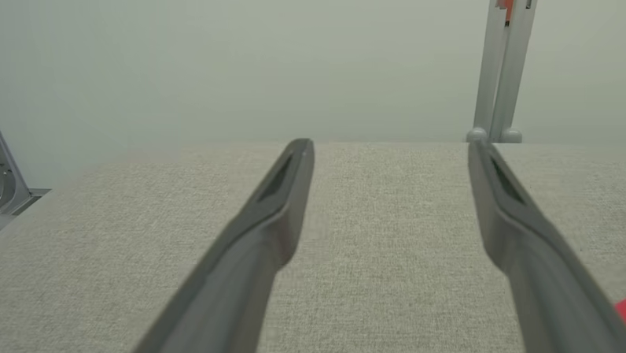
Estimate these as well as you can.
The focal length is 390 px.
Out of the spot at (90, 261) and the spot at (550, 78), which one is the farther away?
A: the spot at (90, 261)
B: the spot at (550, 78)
B
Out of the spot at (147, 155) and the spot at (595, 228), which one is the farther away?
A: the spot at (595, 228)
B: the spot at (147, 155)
B
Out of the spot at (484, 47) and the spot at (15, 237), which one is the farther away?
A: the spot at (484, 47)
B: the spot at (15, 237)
A
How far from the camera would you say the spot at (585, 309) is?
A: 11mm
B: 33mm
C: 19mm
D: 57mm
D
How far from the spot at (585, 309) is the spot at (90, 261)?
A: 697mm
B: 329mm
B
